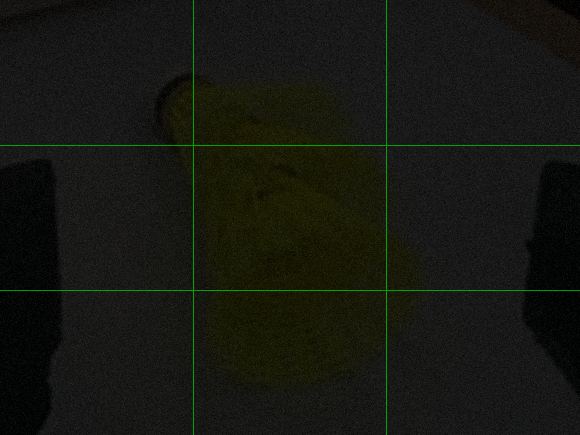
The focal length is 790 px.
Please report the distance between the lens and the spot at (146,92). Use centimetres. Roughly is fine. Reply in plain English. Seen from the camera, the spot at (146,92) lies at a depth of 33 centimeters.
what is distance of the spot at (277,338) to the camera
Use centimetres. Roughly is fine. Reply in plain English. The distance from the camera to the spot at (277,338) is 25 centimeters.
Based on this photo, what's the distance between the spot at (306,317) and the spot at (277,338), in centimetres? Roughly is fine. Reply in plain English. The vector from the spot at (306,317) to the spot at (277,338) has a length of 1 centimeter.
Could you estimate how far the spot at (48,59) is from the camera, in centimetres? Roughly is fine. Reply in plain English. As far as I can tell, the spot at (48,59) is 33 centimeters from the camera.
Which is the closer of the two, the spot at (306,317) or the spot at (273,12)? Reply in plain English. Checking the spot at (306,317) against the spot at (273,12), the one with less depth is the spot at (306,317).
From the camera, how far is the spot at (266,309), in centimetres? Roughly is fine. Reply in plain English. In camera coordinates, the spot at (266,309) has a depth of 25 centimeters.
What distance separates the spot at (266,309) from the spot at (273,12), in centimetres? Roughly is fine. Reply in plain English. Measured in 3D, the distance from the spot at (266,309) to the spot at (273,12) is 20 centimeters.
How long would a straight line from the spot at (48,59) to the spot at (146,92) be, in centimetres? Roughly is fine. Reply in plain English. The direct distance between the spot at (48,59) and the spot at (146,92) works out to 4 centimeters.
